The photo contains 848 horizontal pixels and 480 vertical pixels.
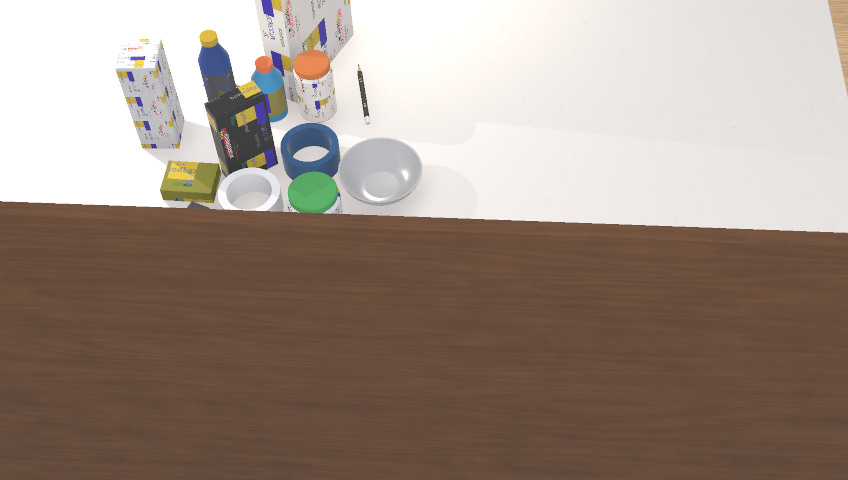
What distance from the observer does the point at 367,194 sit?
75.86 inches

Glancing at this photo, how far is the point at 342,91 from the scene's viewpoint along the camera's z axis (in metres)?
2.075

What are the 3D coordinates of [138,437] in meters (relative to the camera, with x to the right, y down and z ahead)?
(-0.452, 0.313, 1.794)

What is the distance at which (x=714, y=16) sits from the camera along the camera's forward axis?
2.166 meters

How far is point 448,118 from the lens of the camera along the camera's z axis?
2.030 metres

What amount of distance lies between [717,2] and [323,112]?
31.55 inches

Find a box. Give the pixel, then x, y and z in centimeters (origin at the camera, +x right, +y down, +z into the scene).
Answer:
[150, 93], at (-45.6, -24.4, 188.9)

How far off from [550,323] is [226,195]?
68.3cm

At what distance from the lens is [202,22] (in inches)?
86.28

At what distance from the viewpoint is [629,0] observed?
7.211ft

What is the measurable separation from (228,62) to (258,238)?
0.716m

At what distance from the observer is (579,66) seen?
2.097 meters

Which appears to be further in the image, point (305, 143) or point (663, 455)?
point (305, 143)

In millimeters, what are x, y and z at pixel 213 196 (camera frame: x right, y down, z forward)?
(-357, -74, 1924)

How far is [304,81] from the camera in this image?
6.381ft

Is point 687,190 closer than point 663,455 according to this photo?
No

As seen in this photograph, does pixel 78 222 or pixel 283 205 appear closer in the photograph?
pixel 78 222

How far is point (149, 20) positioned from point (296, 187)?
60.4 cm
